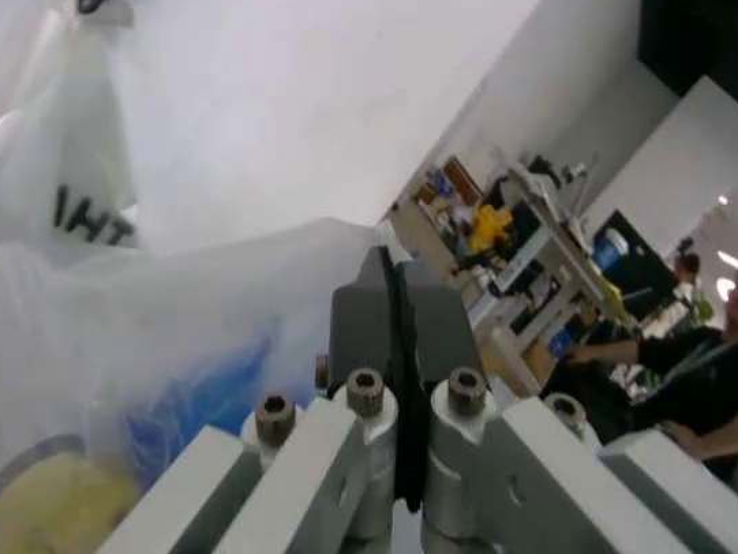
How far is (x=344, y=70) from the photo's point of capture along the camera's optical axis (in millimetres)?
481

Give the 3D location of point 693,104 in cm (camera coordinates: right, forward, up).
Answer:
(341.2, 471.2, 136.0)

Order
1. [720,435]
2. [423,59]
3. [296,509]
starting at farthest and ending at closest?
1. [720,435]
2. [423,59]
3. [296,509]

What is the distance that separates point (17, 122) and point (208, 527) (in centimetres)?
31.2

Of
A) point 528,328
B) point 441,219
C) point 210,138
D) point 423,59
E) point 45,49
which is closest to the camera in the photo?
point 45,49

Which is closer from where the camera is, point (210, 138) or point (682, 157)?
point (210, 138)

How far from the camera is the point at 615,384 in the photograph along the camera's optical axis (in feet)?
6.15

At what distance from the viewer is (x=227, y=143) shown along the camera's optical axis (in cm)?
43.4

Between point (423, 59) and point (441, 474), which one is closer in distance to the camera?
point (441, 474)

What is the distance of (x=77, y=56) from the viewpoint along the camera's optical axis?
286mm

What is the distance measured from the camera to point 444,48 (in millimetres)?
577

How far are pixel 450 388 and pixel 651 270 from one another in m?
3.48

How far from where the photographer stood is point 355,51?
47.5cm

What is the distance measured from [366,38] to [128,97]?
9.73 inches

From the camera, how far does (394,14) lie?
480 mm

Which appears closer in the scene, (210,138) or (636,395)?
(210,138)

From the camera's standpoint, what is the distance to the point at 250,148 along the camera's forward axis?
0.46 m

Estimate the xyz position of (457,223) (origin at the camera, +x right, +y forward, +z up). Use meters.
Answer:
(0.872, 4.349, 0.395)

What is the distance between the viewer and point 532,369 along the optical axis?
2868 mm

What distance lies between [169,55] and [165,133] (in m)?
0.06

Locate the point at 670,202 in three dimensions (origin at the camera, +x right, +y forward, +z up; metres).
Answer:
(3.151, 4.685, 0.582)

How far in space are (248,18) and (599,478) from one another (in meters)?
0.38

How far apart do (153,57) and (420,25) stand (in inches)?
12.21
